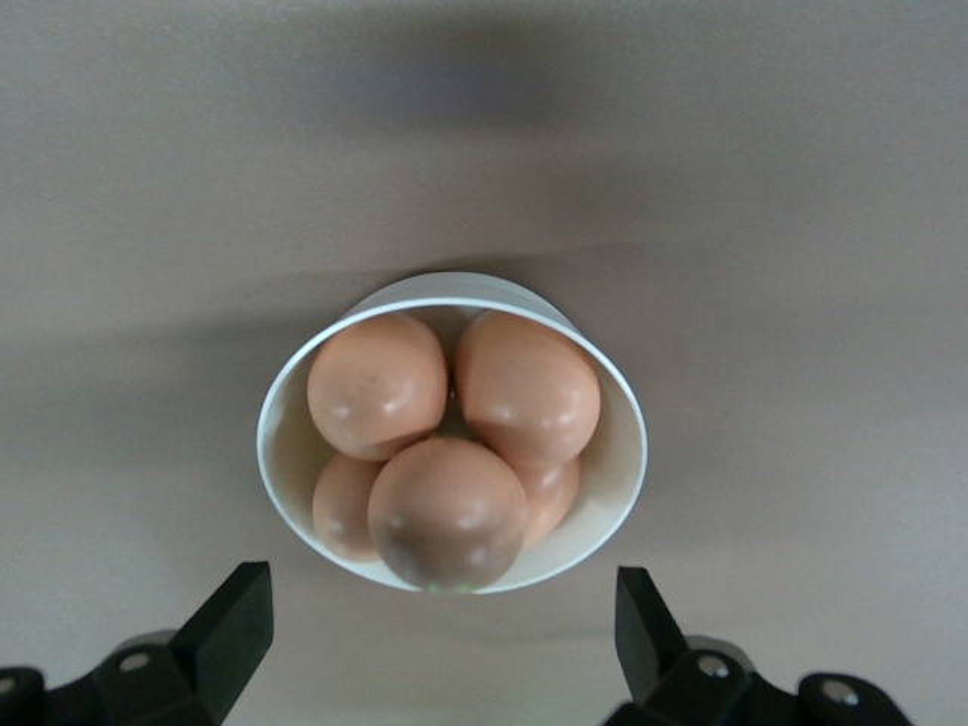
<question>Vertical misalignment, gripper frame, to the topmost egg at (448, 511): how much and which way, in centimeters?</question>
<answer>Up 2.1cm</answer>
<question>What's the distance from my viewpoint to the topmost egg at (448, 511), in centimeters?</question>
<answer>Around 15.9cm</answer>
